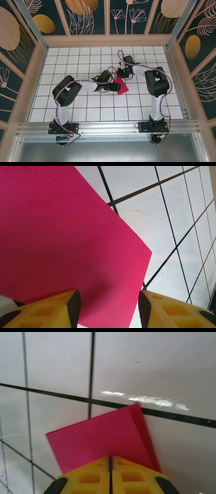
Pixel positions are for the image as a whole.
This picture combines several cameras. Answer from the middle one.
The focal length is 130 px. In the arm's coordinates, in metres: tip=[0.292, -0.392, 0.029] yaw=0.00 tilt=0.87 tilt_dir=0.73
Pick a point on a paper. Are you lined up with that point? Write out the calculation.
Paper: at (67, 233)
Where the gripper would land if lowered vertically: (94, 291)
Offset right in the picture ≈ -0.024 m
Offset up in the picture ≈ 0.044 m
Picture right, in the arm's axes = (cos(yaw), sin(yaw)) = (cos(0.00), sin(0.00)) = (1.000, 0.000)
Picture up, in the arm's axes = (-sin(yaw), cos(yaw)) = (0.000, 1.000)
Move = offset right · picture right + offset up · picture up = -0.024 · (1.000, 0.000) + 0.044 · (0.000, 1.000) = (-0.024, 0.044) m
New position = tip + move = (0.292, -0.392) + (-0.024, 0.044) = (0.268, -0.348) m
Distance to move = √((-0.024)² + 0.044²) = 0.050 m
Lined up (within 0.02 m)? 0.050 ≥ 0.02, so no
